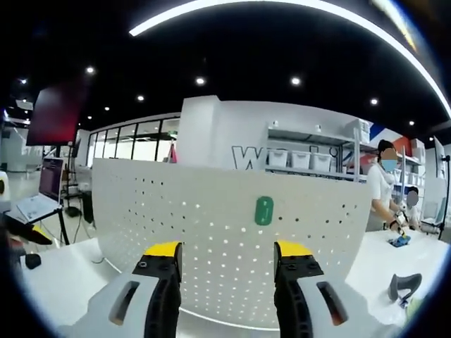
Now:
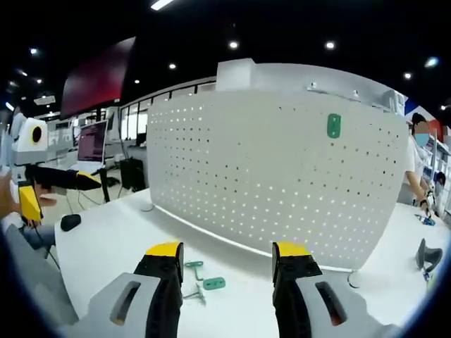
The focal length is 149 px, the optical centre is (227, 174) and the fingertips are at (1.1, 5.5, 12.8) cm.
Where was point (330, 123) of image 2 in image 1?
[259, 208]
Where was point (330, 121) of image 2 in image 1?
[260, 206]
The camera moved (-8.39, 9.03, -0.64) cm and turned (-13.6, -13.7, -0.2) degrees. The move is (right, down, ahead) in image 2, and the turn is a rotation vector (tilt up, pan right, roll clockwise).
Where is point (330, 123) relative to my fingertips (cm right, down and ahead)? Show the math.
Match in image 1: (259, 208)
Lens distortion: too large to triangulate
Estimated depth ≈ 20.5 cm
Right of the camera ≈ 17.9 cm
Down from the camera ≈ -8.9 cm
From the fingertips = (right, down, depth) - fingertips = (17.9, -8.9, 20.5) - (1.1, 5.5, 12.8) = (16.8, -14.4, 7.7) cm
Between the fingers? no
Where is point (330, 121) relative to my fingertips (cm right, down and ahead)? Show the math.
Match in image 1: (260, 206)
Lens distortion: too large to triangulate
Estimated depth ≈ 20.3 cm
Right of the camera ≈ 18.0 cm
Down from the camera ≈ -9.2 cm
From the fingertips = (right, down, depth) - fingertips = (18.0, -9.2, 20.3) - (1.1, 5.5, 12.8) = (16.9, -14.7, 7.5) cm
Between the fingers? no
